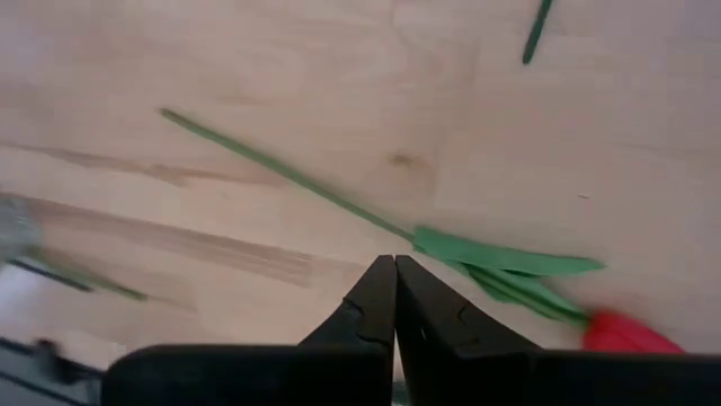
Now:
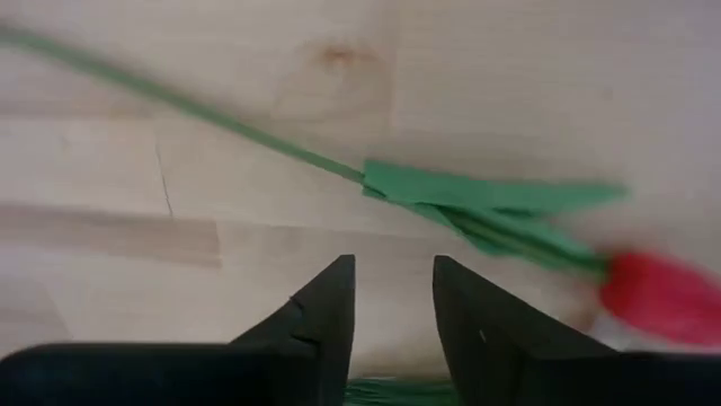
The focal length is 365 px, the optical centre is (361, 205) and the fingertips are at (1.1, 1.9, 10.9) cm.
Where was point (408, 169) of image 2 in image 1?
[445, 235]
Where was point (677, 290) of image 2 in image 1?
[638, 340]
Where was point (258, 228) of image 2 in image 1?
[338, 263]
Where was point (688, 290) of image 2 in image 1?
[647, 341]
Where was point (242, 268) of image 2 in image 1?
[323, 290]
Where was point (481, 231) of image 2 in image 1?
[492, 283]
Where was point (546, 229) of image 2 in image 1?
[542, 287]
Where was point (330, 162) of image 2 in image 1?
[392, 226]
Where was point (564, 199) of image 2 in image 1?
[554, 266]
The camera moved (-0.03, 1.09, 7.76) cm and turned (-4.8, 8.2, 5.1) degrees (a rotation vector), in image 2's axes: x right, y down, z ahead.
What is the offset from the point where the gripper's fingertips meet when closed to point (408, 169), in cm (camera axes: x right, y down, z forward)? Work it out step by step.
Same point in image 1: (445, 235)
Lens distortion: small
Corrected for the turn = (445, 235) rotated by (4.8, -8.2, -5.1) degrees = (392, 199)
Shift in y = 199 − 169 = 30 px
Pixels from centre = 199 − 205 = -6 px
Depth = (focal length × move down − pixels from centre × move ahead) / shift = (365 × 1.09 − (-6) × 7.76) / 30 = (397.85 − (-46.56)) / 30 = 444.41 / 30 = 14.8 cm
Right of the camera = (x − centre x) × depth / focal length = (408 − 361) × 14.8 / 365 = 1.9 cm
Down from the camera = (y − centre y) × depth / focal length = (169 − 205) × 14.8 / 365 = -1.5 cm
Offset = (right, down, depth) − fingertips = (1.9, -1.5, 14.8) − (1.1, 1.9, 10.9) = (0.8, -3.4, 3.9) cm
If I closed now, would that point be between the fingertips? no
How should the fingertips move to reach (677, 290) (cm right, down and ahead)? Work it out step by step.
Same point in image 1: (638, 340)
Lens distortion: small
Corrected for the turn = (638, 340) rotated by (4.8, -8.2, -5.1) degrees = (566, 276)
Shift in x = 566 − 677 = -111 px
Pixels from centre = 566 − 361 = 205 px
Depth = (focal length × move right − pixels from centre × move ahead) / shift = (365 × (-0.03) − 205 × 7.76) / (-111) = (-10.95 − 1590.8) / (-111) = -1601.75 / (-111) = 14.4 cm
Right of the camera ≈ 12.7 cm
Down from the camera ≈ 3.4 cm
Offset = (right, down, depth) − fingertips = (12.7, 3.4, 14.4) − (1.1, 1.9, 10.9) = (11.6, 1.5, 3.5) cm
If I closed now, would that point be between the fingertips? no
